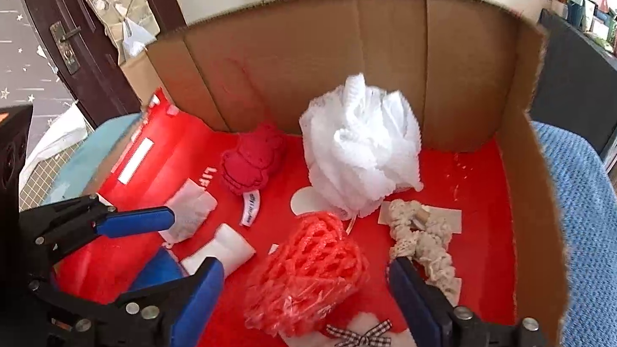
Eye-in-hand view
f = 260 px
> Determine whether the red plush at (254, 160) is narrower than 8 cm. Yes or no?
yes
> Could you estimate how far the beige scrunchie at (424, 245) is from the camera, in cm? A rough figure will do.
14 cm
> Which is closer to where the photo was taken from, the checked bow at (363, 340) or the red plush at (254, 160)?
the checked bow
